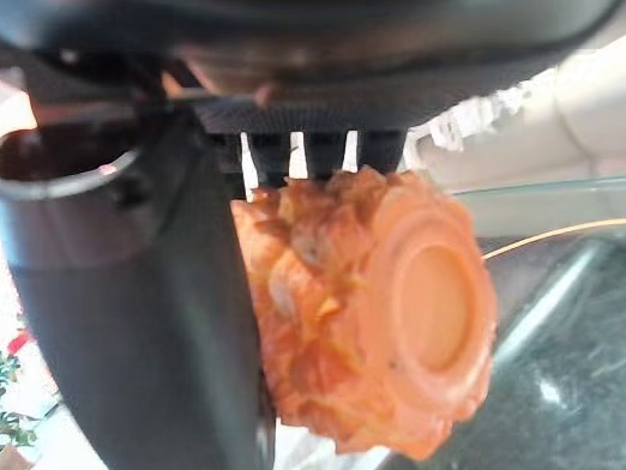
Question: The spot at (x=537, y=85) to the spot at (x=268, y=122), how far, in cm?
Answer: 58.6 centimetres.

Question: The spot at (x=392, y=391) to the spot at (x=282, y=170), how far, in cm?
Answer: 8.0 centimetres.

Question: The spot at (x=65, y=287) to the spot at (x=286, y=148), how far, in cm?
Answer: 8.5 centimetres.

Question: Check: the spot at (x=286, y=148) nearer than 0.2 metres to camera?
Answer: Yes.

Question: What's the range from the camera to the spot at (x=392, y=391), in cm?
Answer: 8.3 centimetres.

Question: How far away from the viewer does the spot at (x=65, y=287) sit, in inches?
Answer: 1.9 inches.

